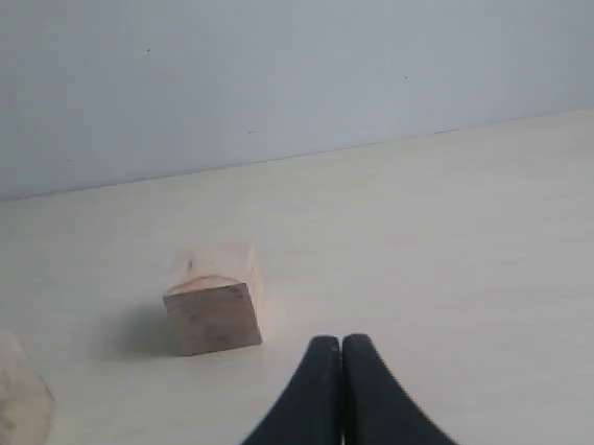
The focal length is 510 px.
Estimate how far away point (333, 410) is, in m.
0.09
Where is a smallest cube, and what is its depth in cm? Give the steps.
Position in the image: (212, 303)
Edge pixels: (205, 249), (222, 350)
Size in pixels = √((222 − 205)² + (350 − 249)²) = 102 px
Physical size ≈ 7.7 cm
Depth = focal length × physical size / size in pixels = 510 × 7.7 / 102 = 38.5 cm
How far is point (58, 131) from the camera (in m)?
0.66
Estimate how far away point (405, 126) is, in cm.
68.2
